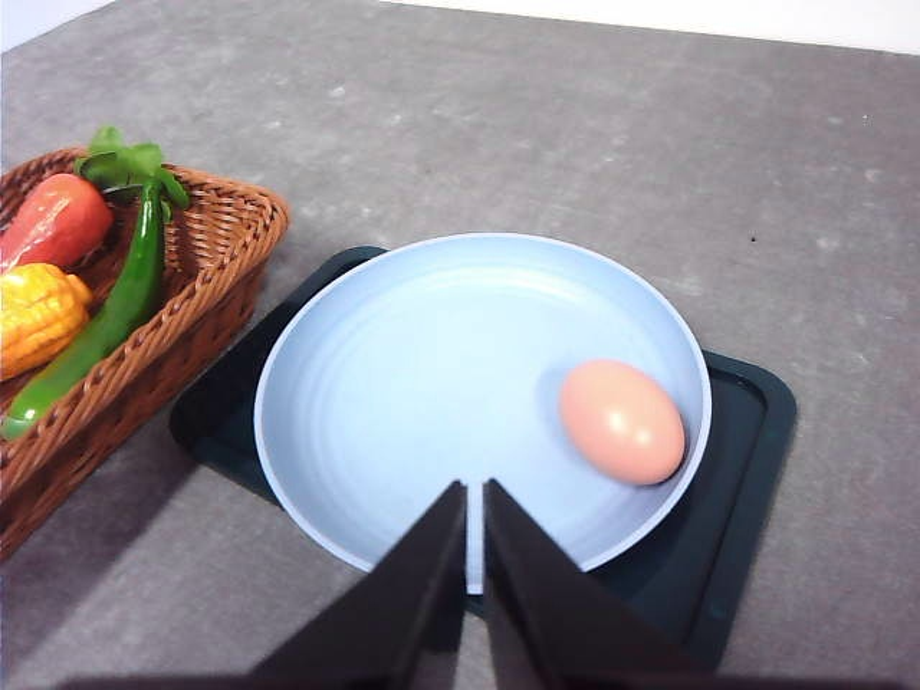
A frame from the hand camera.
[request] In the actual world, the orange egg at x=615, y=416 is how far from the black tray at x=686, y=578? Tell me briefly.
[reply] About 6.5 cm.
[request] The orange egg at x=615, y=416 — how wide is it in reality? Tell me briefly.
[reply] Somewhere near 4.0 cm.
